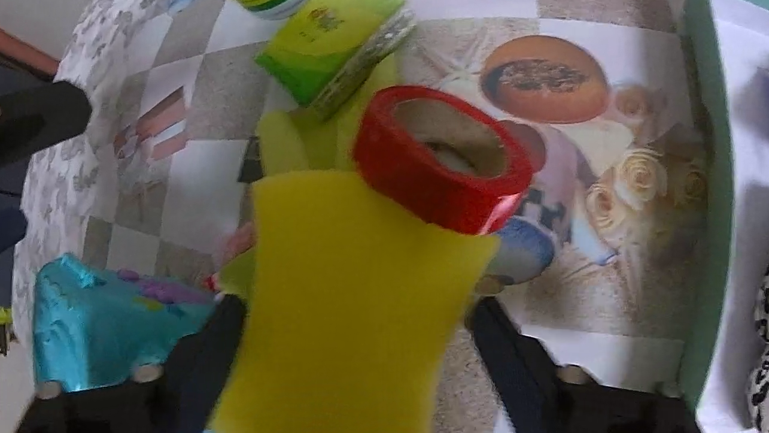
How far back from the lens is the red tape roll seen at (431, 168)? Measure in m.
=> Somewhere near 0.092 m.
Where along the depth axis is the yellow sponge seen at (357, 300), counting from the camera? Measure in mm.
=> It's roughly 95 mm from the lens.
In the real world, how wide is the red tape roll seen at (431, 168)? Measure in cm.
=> Something like 5.0 cm.
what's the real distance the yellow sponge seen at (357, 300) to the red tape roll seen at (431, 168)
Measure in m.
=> About 0.039 m, straight-line.
